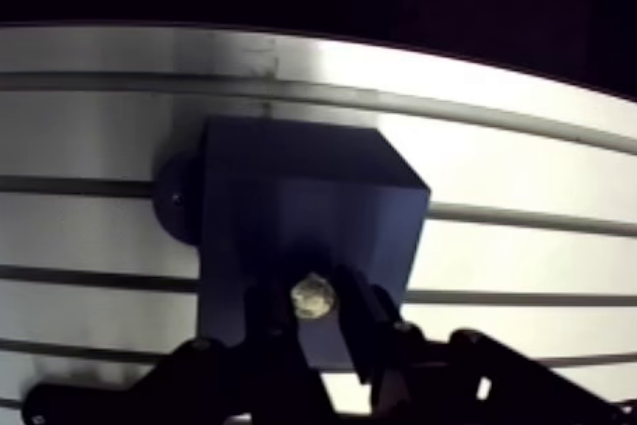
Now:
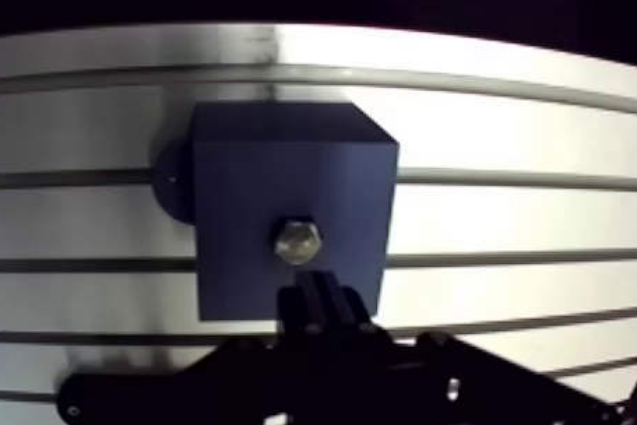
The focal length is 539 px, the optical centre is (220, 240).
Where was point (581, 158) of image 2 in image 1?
[591, 201]
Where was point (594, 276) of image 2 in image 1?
[589, 318]
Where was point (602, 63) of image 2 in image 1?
[624, 106]
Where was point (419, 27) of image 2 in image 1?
[442, 52]
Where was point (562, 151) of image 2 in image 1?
[573, 193]
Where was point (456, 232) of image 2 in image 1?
[456, 268]
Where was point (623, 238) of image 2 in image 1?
[623, 283]
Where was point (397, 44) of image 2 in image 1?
[418, 68]
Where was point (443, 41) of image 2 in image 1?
[466, 69]
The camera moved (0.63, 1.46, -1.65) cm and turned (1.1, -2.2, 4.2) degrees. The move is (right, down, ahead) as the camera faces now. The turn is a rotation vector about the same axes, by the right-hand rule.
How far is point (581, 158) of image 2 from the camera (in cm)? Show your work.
Same point in image 1: (591, 201)
Lens distortion: too large to triangulate
Depth ≈ 25.5 cm
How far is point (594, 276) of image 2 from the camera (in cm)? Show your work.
Same point in image 1: (589, 318)
Lens distortion: too large to triangulate
Depth ≈ 29.3 cm
